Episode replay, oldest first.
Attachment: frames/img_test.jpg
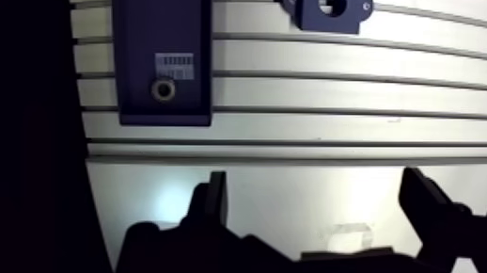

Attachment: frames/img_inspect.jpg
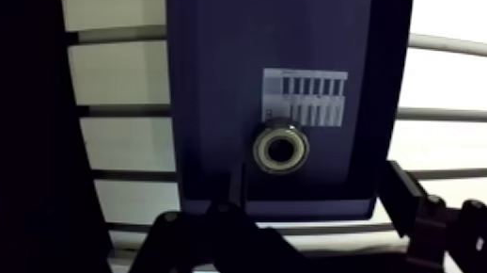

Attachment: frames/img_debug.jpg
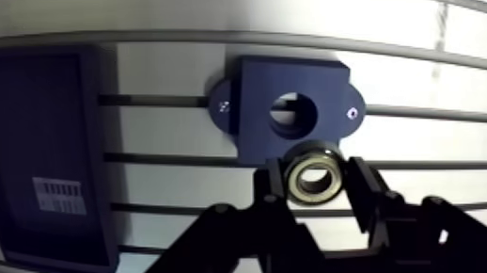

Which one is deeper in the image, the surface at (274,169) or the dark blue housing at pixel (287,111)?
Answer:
That's the dark blue housing at pixel (287,111).
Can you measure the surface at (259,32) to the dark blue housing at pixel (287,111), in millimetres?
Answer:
Close to 64 mm.
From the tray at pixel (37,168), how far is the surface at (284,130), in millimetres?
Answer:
Approximately 215 mm.
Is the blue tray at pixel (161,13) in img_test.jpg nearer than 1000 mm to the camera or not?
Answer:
yes
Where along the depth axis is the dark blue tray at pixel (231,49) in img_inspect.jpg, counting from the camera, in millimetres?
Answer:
I'd say 200 mm.
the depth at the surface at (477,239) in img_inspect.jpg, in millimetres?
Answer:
116 mm from the camera.
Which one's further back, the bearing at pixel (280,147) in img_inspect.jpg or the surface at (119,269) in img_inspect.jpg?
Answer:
The farther one is the surface at (119,269) in img_inspect.jpg.
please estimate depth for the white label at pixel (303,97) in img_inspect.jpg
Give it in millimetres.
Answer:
Looks like 213 mm.
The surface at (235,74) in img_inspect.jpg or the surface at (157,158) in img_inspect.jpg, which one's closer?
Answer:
The surface at (235,74) in img_inspect.jpg is closer to the camera.
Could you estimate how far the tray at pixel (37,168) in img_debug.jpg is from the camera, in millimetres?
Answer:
Depth: 281 mm.
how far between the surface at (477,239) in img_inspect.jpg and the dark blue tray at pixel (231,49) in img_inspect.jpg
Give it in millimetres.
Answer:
It comes to 158 mm.
